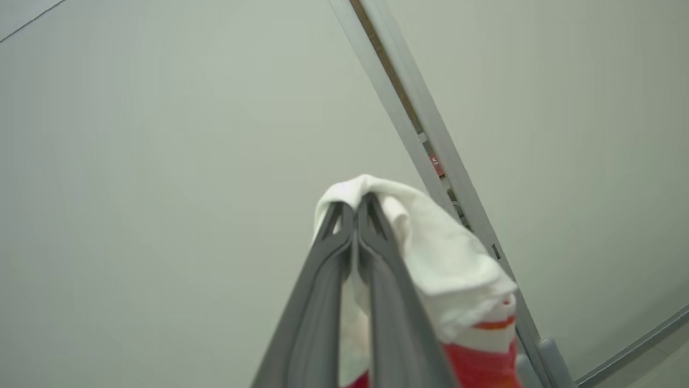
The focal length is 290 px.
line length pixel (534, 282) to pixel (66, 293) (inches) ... 35.7
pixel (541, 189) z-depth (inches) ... 21.0
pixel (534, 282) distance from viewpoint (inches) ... 22.4
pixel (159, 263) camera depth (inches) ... 20.0
